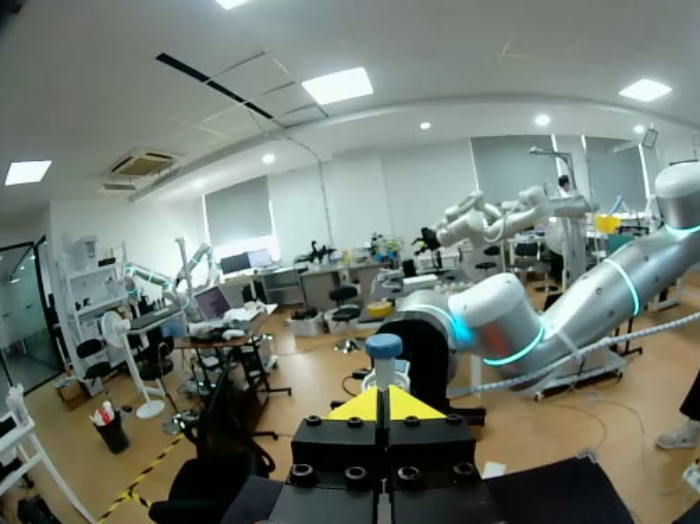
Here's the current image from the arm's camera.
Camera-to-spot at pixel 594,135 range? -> It's 3.68m away.
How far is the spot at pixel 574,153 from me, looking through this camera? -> I'd say 4.04m.
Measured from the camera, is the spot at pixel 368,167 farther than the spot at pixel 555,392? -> yes
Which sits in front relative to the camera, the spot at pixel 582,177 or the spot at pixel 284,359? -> The spot at pixel 284,359 is closest.
